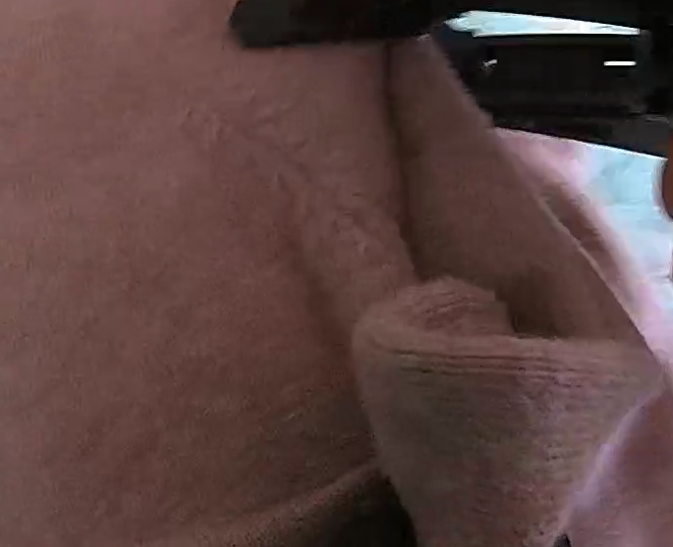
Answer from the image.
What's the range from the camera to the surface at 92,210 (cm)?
14.5 cm
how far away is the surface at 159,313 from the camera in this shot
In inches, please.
5.2 in
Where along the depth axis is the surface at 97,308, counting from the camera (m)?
0.132 m
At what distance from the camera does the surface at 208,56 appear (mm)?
165 mm
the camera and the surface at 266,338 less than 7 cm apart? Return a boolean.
false
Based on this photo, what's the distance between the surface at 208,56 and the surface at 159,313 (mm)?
78 mm
